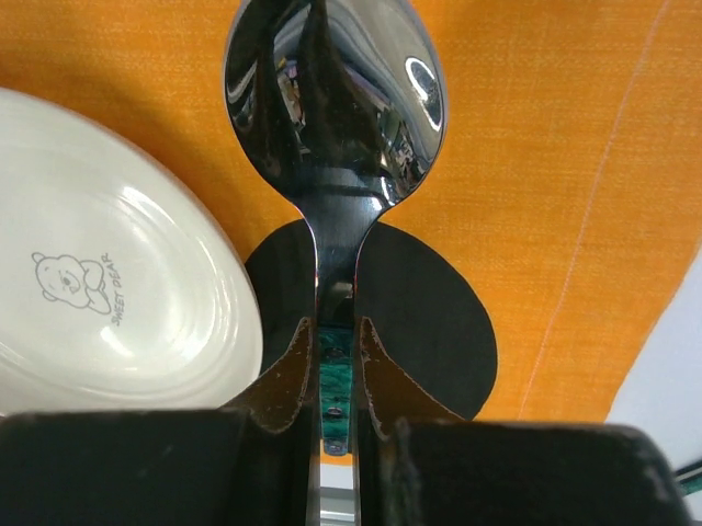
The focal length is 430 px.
Query: What depth would a depth sensor at the camera report for pixel <692, 174>?
Result: The depth of pixel <692, 174> is 15.9 cm.
Query: What depth would a depth sensor at the camera report for pixel <340, 193>?
Result: The depth of pixel <340, 193> is 11.7 cm.
Query: What depth would a depth sensor at the camera report for pixel <406, 362>?
Result: The depth of pixel <406, 362> is 22.3 cm.
Query: What depth would a depth sensor at the camera report for pixel <82, 82>?
Result: The depth of pixel <82, 82> is 16.1 cm.
Query: What depth would a depth sensor at the camera report for pixel <700, 298>?
Result: The depth of pixel <700, 298> is 19.0 cm.
Query: What depth would a depth sensor at the camera report for pixel <546, 256>?
Result: The depth of pixel <546, 256> is 18.2 cm.
